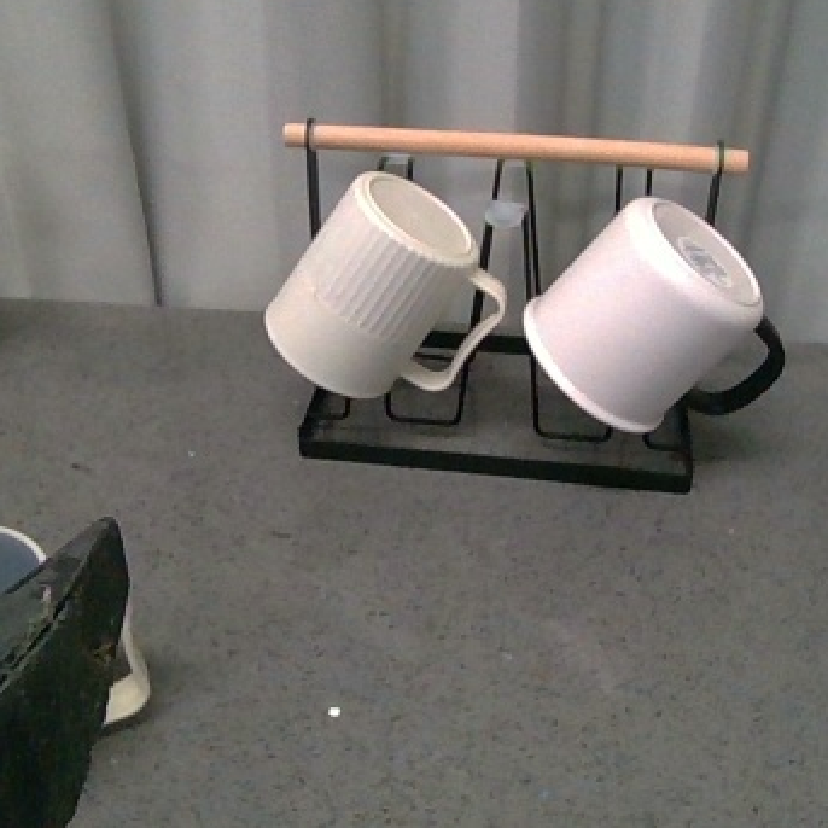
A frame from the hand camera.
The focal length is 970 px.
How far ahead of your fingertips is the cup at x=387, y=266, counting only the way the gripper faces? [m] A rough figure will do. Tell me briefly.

Close to 0.35m.

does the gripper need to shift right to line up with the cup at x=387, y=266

No

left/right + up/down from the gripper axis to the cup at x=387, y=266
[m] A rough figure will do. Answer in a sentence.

Shift 0.03m left and 0.14m down.

